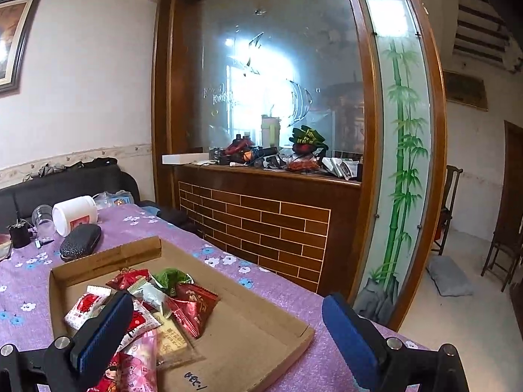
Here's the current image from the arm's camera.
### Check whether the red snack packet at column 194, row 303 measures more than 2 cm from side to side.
Yes

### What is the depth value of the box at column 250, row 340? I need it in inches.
About 8.8 in.

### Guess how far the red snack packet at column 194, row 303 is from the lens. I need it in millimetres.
243 mm from the camera.

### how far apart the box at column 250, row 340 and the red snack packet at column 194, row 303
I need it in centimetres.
I get 7.4 cm.

